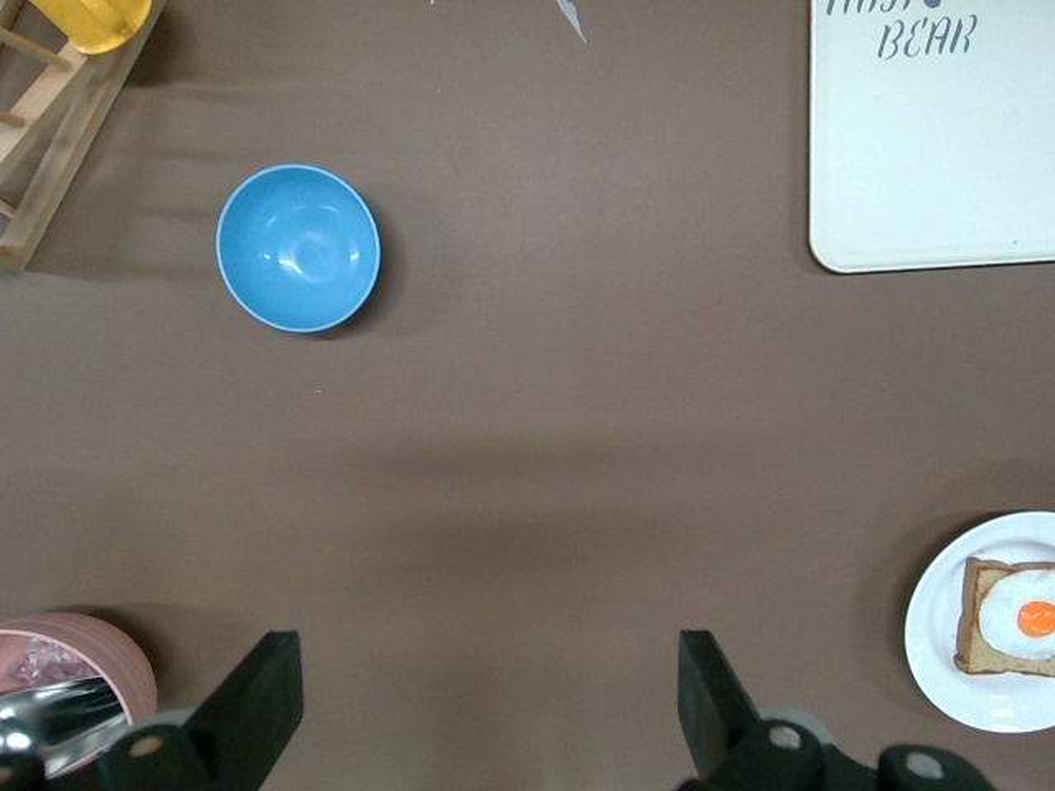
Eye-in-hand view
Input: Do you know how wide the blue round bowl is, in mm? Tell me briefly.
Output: The real width of the blue round bowl is roughly 134 millimetres.
